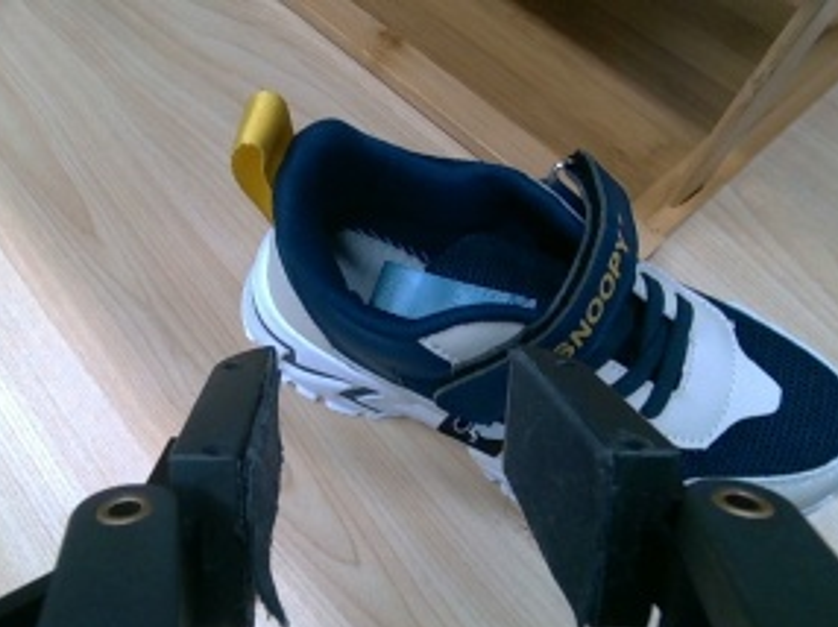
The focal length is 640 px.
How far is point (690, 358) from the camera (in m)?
0.197
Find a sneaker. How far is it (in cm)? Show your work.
Pixel: (440, 262)
Endpoints: (248, 284), (826, 360)
Size in pixels = sqrt((826 - 248)^2 + (360 - 284)^2) = 583 px
Actual size ≈ 19.7 cm
Distance from the camera = focal length * actual size / size in pixels = 640 * 19.7 / 583 = 21.6 cm
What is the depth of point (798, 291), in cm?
26.0
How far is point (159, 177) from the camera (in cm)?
30.9
